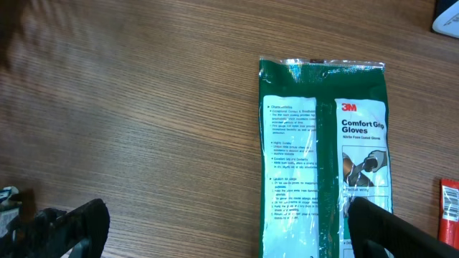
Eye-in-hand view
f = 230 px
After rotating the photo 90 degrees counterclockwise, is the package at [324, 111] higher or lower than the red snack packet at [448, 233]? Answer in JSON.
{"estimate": "lower"}
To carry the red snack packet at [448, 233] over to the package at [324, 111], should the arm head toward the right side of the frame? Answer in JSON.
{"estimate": "no"}
